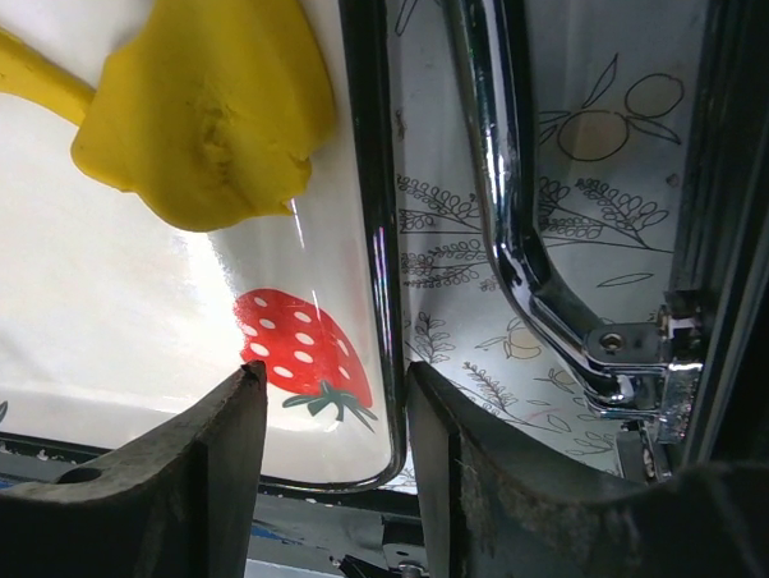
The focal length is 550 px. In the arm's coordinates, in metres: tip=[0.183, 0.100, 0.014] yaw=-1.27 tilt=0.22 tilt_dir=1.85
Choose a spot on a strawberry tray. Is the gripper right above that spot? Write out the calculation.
Strawberry tray: pixel (136, 304)
Going straight down, the gripper lands at: (343, 344)
Error right in the picture ≈ -0.062 m
Error up in the picture ≈ 0.002 m
Picture right, in the arm's axes = (cos(yaw), sin(yaw)) = (cos(-1.27), sin(-1.27)) = (0.296, -0.955)
Picture up, in the arm's axes = (-sin(yaw), cos(yaw)) = (0.955, 0.296)
Move = error right × picture right + error up × picture up = -0.062 × (0.296, -0.955) + 0.002 × (0.955, 0.296) = (-0.016, 0.060) m
New position = tip + move = (0.183, 0.100) + (-0.016, 0.060) = (0.167, 0.160) m
Distance to move = √((-0.016)² + 0.060²) = 0.062 m
Lined up (within 0.02 m)? 0.062 ≥ 0.02, so no
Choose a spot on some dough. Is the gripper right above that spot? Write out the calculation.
Dough: pixel (211, 118)
Going straight down, the gripper lands at: (343, 344)
Error right in the picture ≈ -0.021 m
Error up in the picture ≈ 0.075 m
Picture right, in the arm's axes = (cos(yaw), sin(yaw)) = (cos(-1.27), sin(-1.27)) = (0.296, -0.955)
Picture up, in the arm's axes = (-sin(yaw), cos(yaw)) = (0.955, 0.296)
Move = error right × picture right + error up × picture up = -0.021 × (0.296, -0.955) + 0.075 × (0.955, 0.296) = (0.065, 0.042) m
New position = tip + move = (0.183, 0.100) + (0.065, 0.042) = (0.248, 0.142) m
Distance to move = √(0.065² + 0.042²) = 0.077 m
Lined up (within 0.02 m)? 0.077 ≥ 0.02, so no
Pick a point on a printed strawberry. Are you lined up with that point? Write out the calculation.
Printed strawberry: pixel (298, 339)
Going straight down, the gripper lands at: (343, 344)
Error right in the picture ≈ -0.013 m
Error up in the picture ≈ -0.001 m
Picture right, in the arm's axes = (cos(yaw), sin(yaw)) = (cos(-1.27), sin(-1.27)) = (0.296, -0.955)
Picture up, in the arm's axes = (-sin(yaw), cos(yaw)) = (0.955, 0.296)
Move = error right × picture right + error up × picture up = -0.013 × (0.296, -0.955) + (-0.001) × (0.955, 0.296) = (-0.005, 0.012) m
New position = tip + move = (0.183, 0.100) + (-0.005, 0.012) = (0.178, 0.112) m
Distance to move = √((-0.005)² + 0.012²) = 0.013 m
Lined up (within 0.02 m)? 0.013 < 0.02, so yes
